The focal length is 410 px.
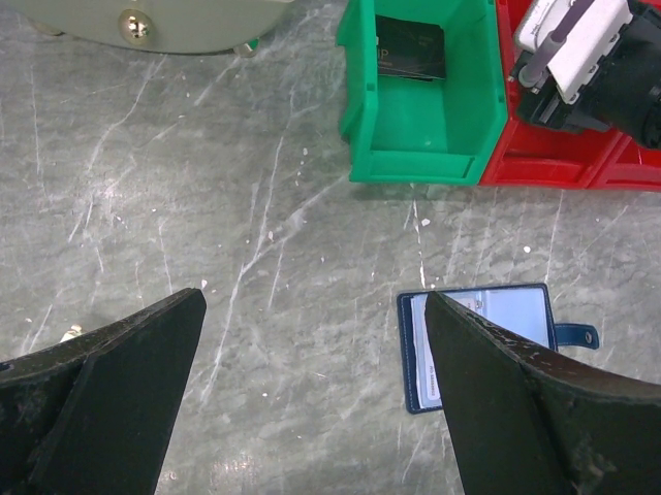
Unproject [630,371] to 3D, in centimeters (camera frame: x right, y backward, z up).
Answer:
(30.8, -40.9, -12.5)

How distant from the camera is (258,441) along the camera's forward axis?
12.55 inches

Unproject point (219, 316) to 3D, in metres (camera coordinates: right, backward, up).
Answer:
(-0.089, -0.325, -0.053)

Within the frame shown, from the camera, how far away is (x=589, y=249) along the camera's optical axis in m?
0.418

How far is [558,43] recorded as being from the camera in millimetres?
236

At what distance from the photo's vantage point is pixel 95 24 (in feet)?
0.955

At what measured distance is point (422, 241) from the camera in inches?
14.79

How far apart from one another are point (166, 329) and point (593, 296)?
43.3 cm

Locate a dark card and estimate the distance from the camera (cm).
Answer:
(410, 48), 38.5 cm

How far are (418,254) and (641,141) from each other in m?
0.183

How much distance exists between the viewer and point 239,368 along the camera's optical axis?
0.323 metres

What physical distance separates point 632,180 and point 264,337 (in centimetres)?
39.0

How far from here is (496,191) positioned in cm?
40.3

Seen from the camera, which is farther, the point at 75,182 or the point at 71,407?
the point at 75,182

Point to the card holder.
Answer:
(516, 315)

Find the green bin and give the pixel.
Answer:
[423, 134]

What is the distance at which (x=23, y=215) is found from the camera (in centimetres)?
30.3

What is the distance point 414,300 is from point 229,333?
0.160 m

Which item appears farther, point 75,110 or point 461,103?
point 461,103
